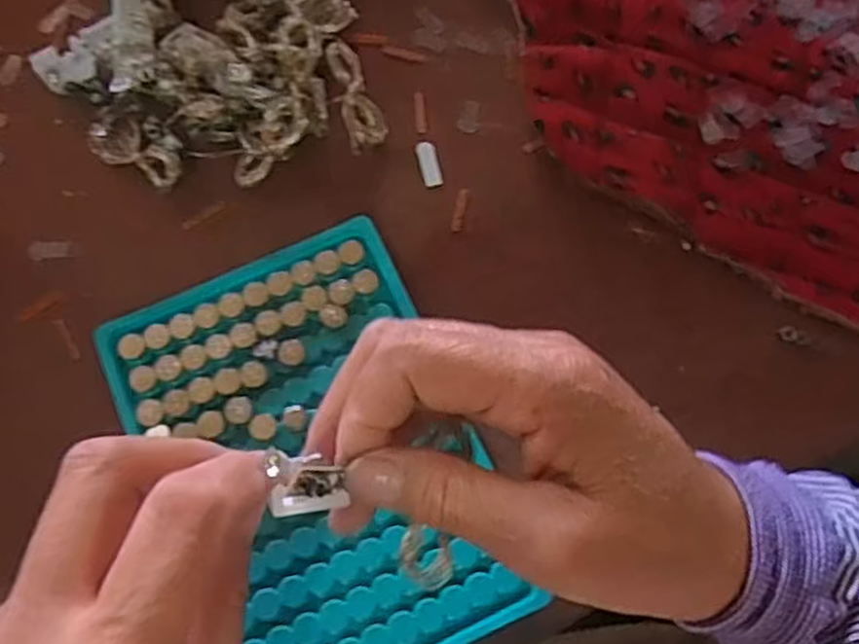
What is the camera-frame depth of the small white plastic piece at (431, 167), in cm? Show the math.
Opposite edges: (423, 141), (435, 188)
Physical size across the view ≈ 2.4 cm
Size in pixels = sqrt((435 - 423)^2 + (188 - 141)^2) = 49 px
Focal length ≈ 760 px
Depth = focal length * physical size / size in pixels = 760 * 2.4 / 49 = 37.2 cm
